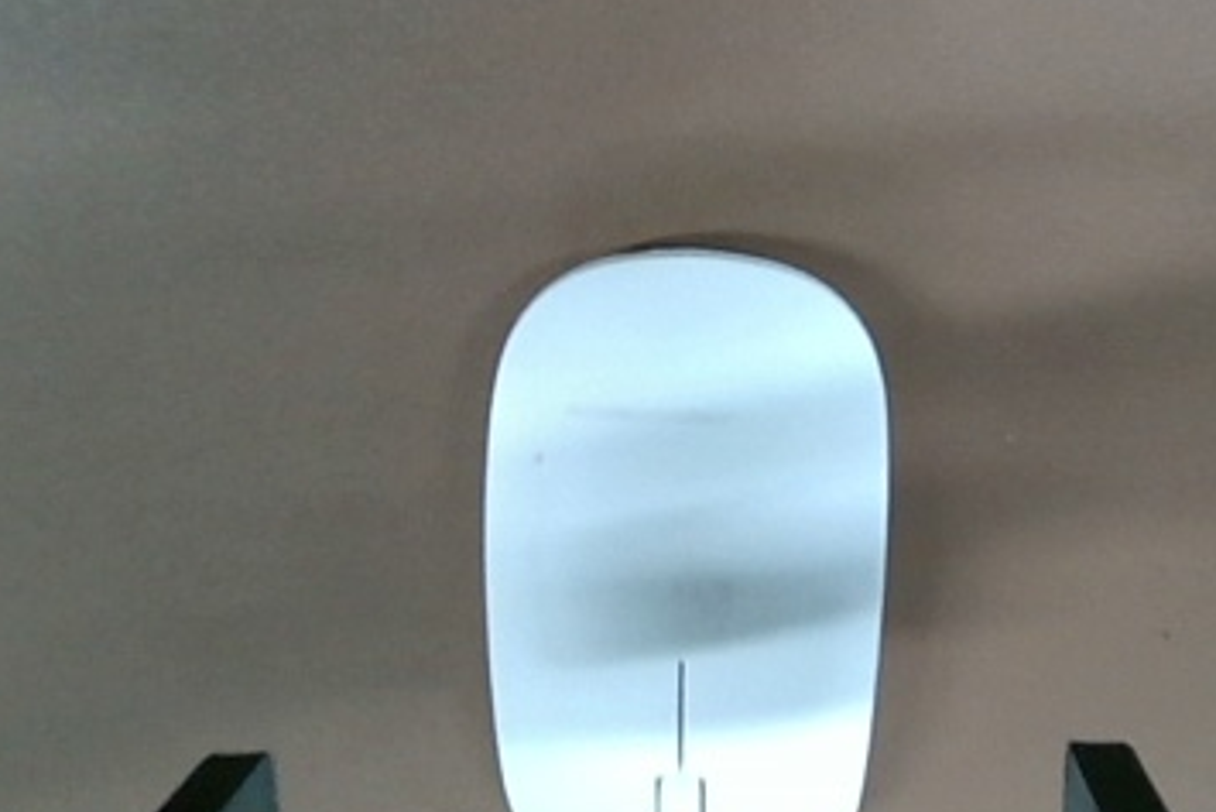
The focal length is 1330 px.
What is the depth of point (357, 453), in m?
0.204
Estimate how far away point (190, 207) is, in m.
0.189
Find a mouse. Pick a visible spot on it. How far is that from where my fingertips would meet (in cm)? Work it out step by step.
Where the fingertips would meet: pixel (677, 774), depth: about 16.4 cm
Mouse: pixel (686, 447), depth: about 19.0 cm
Forward = object depth - fingertip depth = 19.0 - 16.4 = 2.6 cm
Right of the fingertips: about 0.0 cm
Down from the fingertips: about -3.7 cm
Distance = sqrt(forward^2 + right^2 + down^2) = sqrt(2.6^2 + 0.0^2 + (-3.7)^2) = 4.5 cm
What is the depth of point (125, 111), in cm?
18.4
